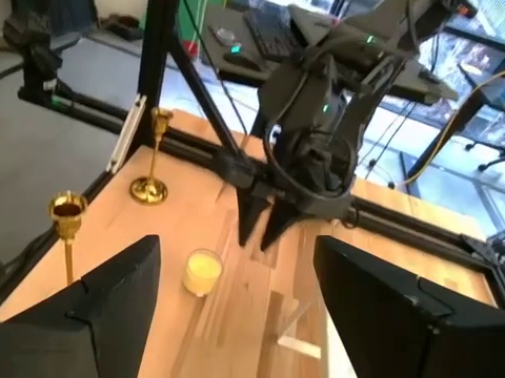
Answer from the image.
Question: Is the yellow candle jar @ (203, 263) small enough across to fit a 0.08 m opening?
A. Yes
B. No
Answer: A. Yes

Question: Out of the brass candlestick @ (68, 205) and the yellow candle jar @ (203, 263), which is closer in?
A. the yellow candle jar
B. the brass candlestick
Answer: B. the brass candlestick

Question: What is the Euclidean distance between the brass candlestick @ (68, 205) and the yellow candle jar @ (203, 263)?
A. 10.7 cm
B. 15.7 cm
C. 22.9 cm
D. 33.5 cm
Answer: C. 22.9 cm

